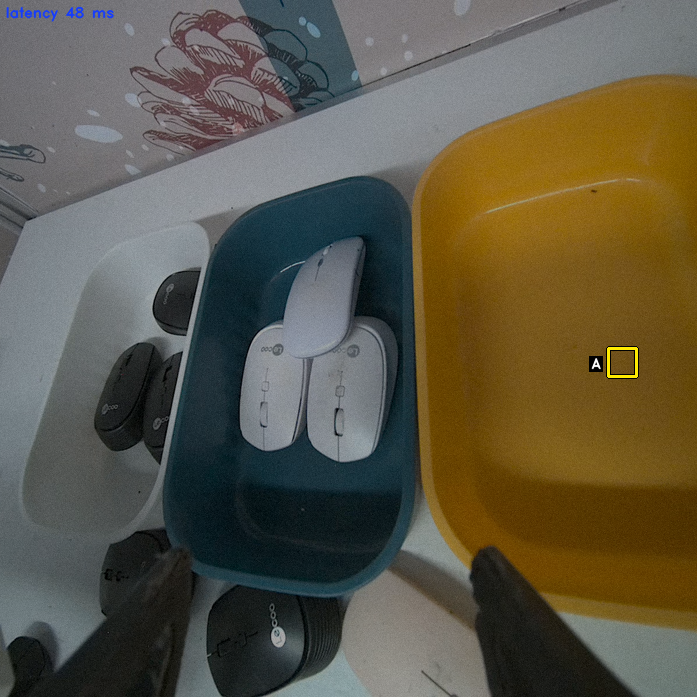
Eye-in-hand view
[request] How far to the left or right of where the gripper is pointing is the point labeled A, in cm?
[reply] 16.7 cm to the right.
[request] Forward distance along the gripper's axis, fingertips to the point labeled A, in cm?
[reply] Around 13.8 cm.
